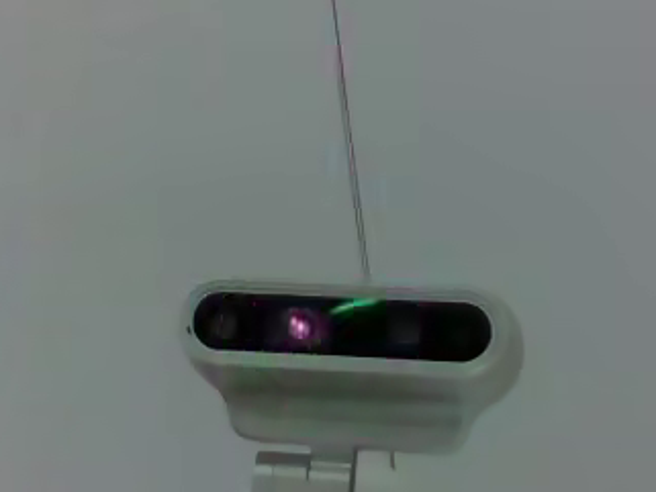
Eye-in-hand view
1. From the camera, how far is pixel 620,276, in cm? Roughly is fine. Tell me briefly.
Pixel 620,276 has a depth from the camera of 79 cm.
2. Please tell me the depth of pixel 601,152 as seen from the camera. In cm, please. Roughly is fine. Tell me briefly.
The range from the camera to pixel 601,152 is 78 cm.
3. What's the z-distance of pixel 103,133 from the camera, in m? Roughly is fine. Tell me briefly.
The depth of pixel 103,133 is 0.80 m.
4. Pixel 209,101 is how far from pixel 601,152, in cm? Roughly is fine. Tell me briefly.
A string stretched from pixel 601,152 to pixel 209,101 would measure 25 cm.
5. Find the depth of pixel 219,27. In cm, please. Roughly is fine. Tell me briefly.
The z-distance from the camera to pixel 219,27 is 80 cm.
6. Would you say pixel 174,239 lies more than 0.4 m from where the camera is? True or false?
true
